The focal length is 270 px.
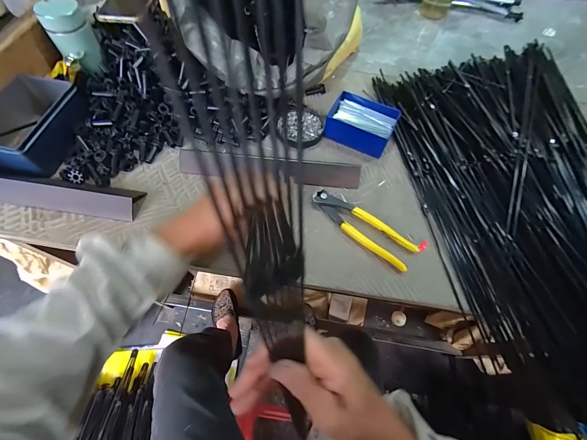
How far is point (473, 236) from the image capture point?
38.9 cm

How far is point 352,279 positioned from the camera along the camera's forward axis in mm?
363

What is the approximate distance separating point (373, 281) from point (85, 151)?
467mm

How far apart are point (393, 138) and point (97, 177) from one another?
488 mm

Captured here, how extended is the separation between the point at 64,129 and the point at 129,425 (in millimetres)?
846

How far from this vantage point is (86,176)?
0.406 m

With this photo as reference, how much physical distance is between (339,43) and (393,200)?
27.2cm

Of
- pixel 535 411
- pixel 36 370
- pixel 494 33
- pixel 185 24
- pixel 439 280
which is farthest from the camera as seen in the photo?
pixel 535 411

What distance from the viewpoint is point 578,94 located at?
596 mm

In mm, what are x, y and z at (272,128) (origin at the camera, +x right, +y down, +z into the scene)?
(-37, -161, 477)

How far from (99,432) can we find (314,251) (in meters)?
0.974

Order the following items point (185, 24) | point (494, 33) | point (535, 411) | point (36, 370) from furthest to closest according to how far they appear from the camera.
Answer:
1. point (535, 411)
2. point (494, 33)
3. point (185, 24)
4. point (36, 370)

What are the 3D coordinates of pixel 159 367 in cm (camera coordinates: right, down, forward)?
(-24.1, 26.5, 48.6)

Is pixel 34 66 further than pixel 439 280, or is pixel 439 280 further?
pixel 34 66

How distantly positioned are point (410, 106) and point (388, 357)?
915mm

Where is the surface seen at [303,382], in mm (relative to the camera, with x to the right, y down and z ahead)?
(7, 117, 195)

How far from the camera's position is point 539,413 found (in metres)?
0.866

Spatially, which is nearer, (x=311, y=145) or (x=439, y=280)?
(x=439, y=280)

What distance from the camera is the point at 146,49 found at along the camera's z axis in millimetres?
464

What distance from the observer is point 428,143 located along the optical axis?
46.3 centimetres

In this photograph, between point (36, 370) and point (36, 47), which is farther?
point (36, 47)

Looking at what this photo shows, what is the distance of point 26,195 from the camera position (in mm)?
442

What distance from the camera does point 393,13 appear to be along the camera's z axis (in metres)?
0.707
